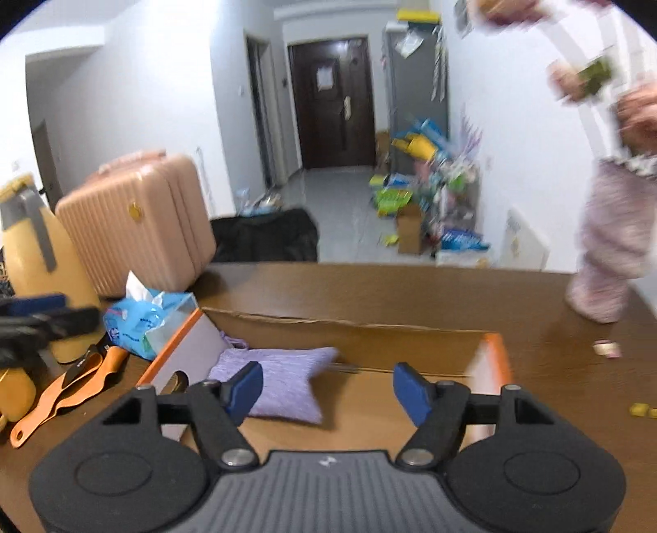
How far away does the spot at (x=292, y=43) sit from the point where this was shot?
10.7 ft
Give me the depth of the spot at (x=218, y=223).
3.7 ft
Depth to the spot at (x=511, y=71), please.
2.9 ft
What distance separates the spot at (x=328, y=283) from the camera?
1.6 ft
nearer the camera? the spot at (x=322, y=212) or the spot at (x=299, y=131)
The spot at (x=322, y=212)
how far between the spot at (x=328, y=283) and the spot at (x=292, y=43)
15.0 ft
